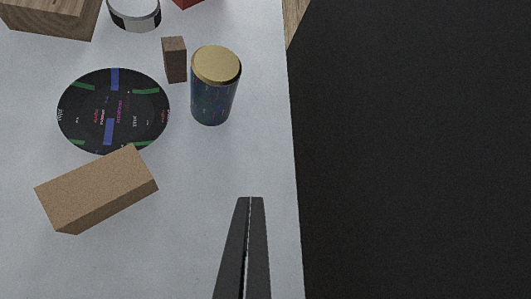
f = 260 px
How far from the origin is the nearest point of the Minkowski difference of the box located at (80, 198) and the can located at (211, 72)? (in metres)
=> 0.102
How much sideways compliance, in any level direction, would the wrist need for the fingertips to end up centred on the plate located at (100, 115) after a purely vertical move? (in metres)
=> 0.232
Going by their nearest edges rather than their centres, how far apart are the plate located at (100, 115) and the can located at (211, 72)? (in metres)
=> 0.031
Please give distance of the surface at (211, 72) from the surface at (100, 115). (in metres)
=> 0.194
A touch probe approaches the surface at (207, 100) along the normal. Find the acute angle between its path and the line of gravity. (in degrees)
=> 90
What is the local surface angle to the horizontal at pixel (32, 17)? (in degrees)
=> 90
